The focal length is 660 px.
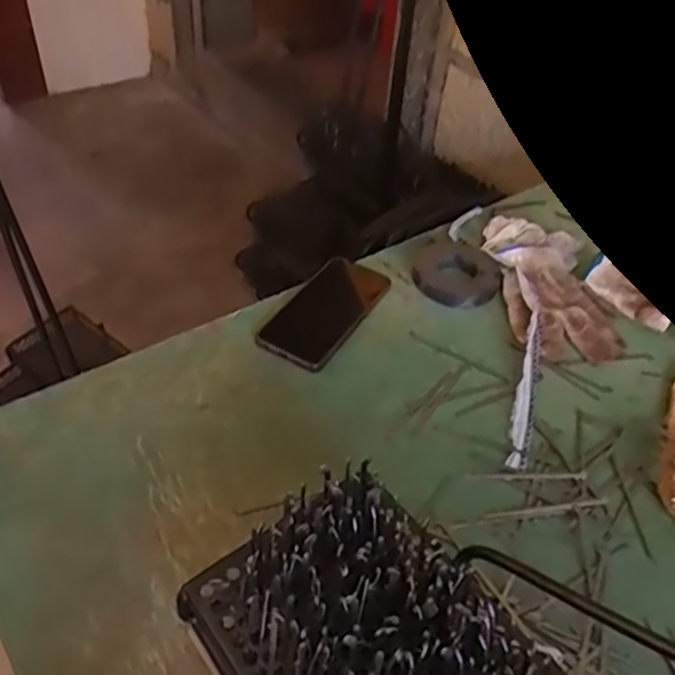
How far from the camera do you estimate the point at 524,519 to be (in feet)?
1.76

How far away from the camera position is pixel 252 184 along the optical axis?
5.875 ft

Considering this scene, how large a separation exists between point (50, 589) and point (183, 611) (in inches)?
4.75

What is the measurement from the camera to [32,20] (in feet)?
7.64

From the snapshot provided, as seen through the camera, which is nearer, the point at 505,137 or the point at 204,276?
the point at 505,137

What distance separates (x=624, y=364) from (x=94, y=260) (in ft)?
4.72

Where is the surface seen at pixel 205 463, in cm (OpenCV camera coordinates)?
(-11.0, 10.5, 55.2)

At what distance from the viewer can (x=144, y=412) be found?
0.58 meters

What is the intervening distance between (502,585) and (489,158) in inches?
41.44

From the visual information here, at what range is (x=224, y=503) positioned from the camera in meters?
0.52

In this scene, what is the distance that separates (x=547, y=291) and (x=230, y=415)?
1.269ft

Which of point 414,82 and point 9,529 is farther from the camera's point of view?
point 414,82

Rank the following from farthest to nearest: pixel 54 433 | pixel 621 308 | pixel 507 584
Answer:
1. pixel 621 308
2. pixel 54 433
3. pixel 507 584

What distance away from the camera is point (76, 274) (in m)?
1.72

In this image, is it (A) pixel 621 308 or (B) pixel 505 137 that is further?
(B) pixel 505 137

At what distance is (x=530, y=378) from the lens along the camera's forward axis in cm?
64.7

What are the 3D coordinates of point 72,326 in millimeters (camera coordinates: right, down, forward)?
(-510, -21, 1280)

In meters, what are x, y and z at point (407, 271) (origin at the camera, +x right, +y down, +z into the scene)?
(0.082, -0.077, 0.776)

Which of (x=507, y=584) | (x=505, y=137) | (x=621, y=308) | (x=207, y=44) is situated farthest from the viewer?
(x=207, y=44)

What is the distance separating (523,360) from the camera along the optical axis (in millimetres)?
656

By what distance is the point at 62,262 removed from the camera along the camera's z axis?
65.80 inches

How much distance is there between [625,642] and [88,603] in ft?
1.23

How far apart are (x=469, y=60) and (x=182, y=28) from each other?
1317 mm
